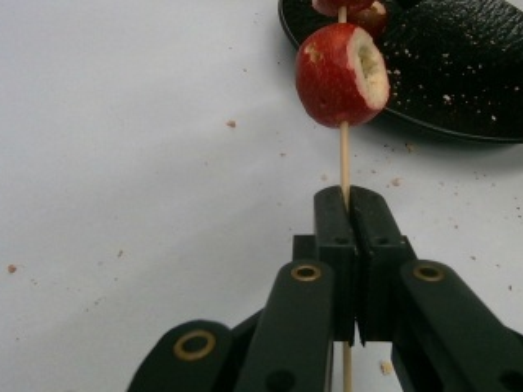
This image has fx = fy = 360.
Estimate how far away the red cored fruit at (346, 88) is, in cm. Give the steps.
Real size ≈ 2.5 cm
Edge pixels: (318, 32), (363, 121)
Apparent size = √((363 − 318)² + (121 − 32)²) = 100 px
Depth = focal length × real size / apparent size = 360 × 2.5 / 100 = 9.0 cm
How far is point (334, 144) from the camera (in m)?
0.188
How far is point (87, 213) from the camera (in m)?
0.141
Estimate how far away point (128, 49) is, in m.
0.205
